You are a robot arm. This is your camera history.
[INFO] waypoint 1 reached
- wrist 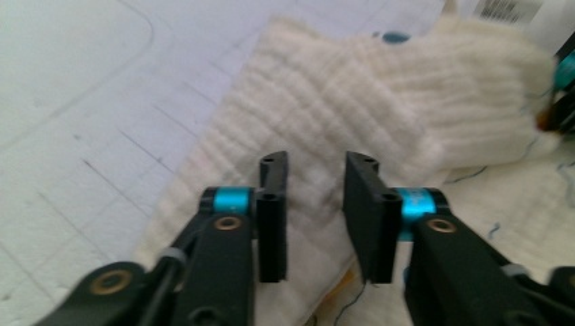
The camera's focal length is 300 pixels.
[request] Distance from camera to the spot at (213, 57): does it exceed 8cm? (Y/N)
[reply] Y
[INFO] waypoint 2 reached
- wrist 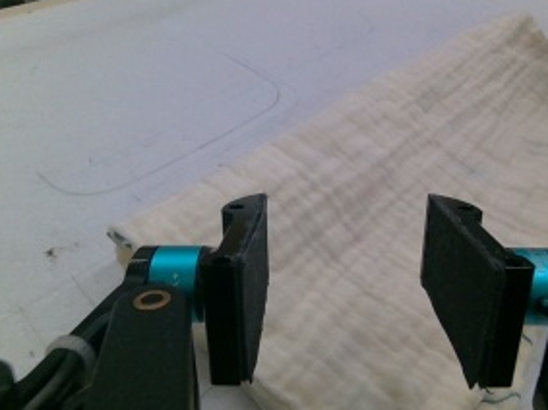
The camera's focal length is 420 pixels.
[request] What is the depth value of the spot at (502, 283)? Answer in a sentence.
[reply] The camera sees the spot at (502, 283) at a depth of 6.7cm.
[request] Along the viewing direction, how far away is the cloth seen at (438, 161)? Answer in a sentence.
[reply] From the viewpoint of this photo, the cloth seen at (438, 161) is 21.9cm away.
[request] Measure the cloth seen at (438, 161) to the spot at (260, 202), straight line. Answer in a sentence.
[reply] A straight line from the cloth seen at (438, 161) to the spot at (260, 202) would be 15.5cm long.
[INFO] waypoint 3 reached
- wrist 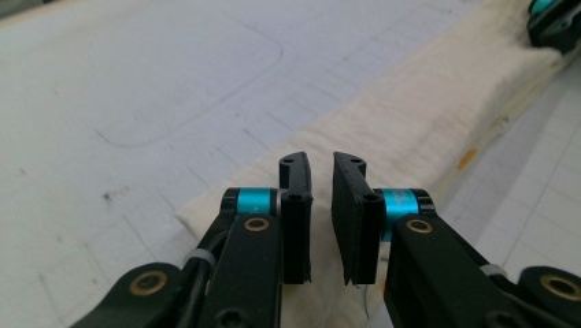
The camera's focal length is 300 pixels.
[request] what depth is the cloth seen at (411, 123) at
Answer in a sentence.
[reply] The cloth seen at (411, 123) has a depth from the camera of 14.4cm.
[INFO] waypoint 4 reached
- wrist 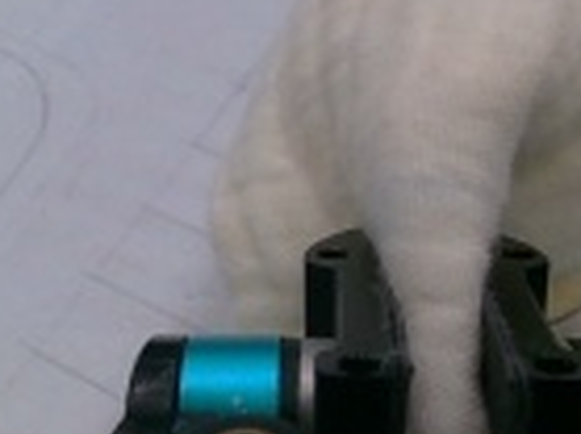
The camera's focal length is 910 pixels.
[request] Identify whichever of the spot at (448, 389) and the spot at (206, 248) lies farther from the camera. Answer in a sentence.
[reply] Between the spot at (206, 248) and the spot at (448, 389), the one that lies farther from the camera is the spot at (206, 248).
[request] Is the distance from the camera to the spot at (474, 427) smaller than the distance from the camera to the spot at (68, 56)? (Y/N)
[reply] Y
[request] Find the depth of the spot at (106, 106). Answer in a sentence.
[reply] From the lens, the spot at (106, 106) is about 22.2cm away.
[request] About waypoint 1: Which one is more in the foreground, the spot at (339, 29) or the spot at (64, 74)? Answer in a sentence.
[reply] Checking the spot at (339, 29) against the spot at (64, 74), the one with less depth is the spot at (64, 74).
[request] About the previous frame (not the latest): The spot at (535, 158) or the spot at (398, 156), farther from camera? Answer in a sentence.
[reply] Looking at the spot at (535, 158) and the spot at (398, 156), the one further back is the spot at (535, 158).
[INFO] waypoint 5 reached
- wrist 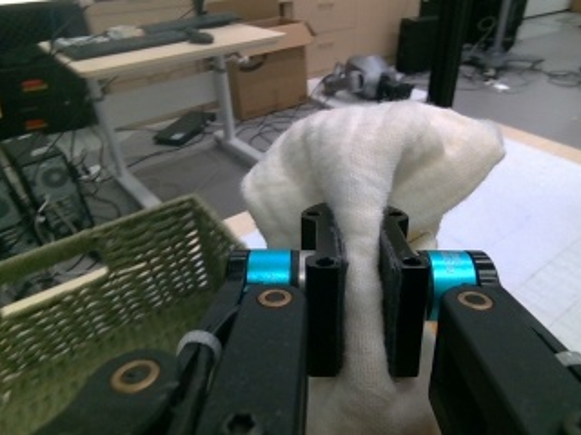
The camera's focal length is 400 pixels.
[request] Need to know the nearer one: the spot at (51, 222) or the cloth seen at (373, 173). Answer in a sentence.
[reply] Of the spot at (51, 222) and the cloth seen at (373, 173), nearest the camera position is the cloth seen at (373, 173).
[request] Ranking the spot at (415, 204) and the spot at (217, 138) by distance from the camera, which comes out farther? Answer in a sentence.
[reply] As for the spot at (415, 204) and the spot at (217, 138), the farther away is the spot at (217, 138).
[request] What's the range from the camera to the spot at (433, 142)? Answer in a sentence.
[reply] Looking through the camera, the spot at (433, 142) is about 11.9cm away.
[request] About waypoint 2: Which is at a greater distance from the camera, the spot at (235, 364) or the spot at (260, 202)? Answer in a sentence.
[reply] Ranking the spot at (235, 364) and the spot at (260, 202) by depth, the farther comes out as the spot at (260, 202).
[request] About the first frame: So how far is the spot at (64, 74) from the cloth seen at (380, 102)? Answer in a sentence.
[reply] The segment joining the spot at (64, 74) and the cloth seen at (380, 102) has a length of 15.5cm.
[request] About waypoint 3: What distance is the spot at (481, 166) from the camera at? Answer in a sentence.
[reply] The spot at (481, 166) has a depth from the camera of 15.8cm.
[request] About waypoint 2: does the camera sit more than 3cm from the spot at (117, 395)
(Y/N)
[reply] Y
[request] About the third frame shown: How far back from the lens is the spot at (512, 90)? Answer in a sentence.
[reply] The depth of the spot at (512, 90) is 16.9cm.
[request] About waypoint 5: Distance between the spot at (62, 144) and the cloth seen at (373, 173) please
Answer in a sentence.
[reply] The distance separating the spot at (62, 144) and the cloth seen at (373, 173) is roughly 259.5cm.
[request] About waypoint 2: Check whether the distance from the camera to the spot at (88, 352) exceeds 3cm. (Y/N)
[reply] Y
